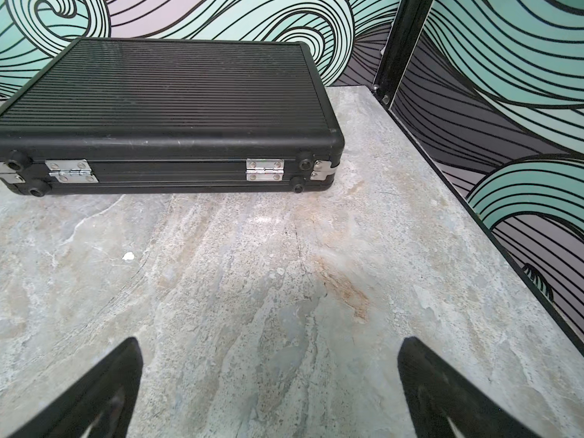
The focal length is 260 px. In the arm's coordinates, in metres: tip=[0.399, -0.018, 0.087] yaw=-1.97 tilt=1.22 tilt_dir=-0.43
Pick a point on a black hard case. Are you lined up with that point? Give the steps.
Black hard case: pixel (165, 110)
Where the gripper would land, going straight down: (257, 397)
Gap right in the picture ≈ -0.089 m
Gap up in the picture ≈ 0.184 m
Picture right, in the arm's axes = (cos(yaw), sin(yaw)) = (cos(-1.97), sin(-1.97)) = (-0.389, -0.921)
Picture up, in the arm's axes = (-sin(yaw), cos(yaw)) = (0.921, -0.389)
Move = gap right × picture right + gap up × picture up = -0.089 × (-0.389, -0.921) + 0.184 × (0.921, -0.389) = (0.204, 0.010) m
New position = tip + move = (0.399, -0.018) + (0.204, 0.010) = (0.603, -0.008) m
Distance to move = √(0.204² + 0.010²) = 0.204 m
Lined up (within 0.02 m)? 0.204 ≥ 0.02, so no
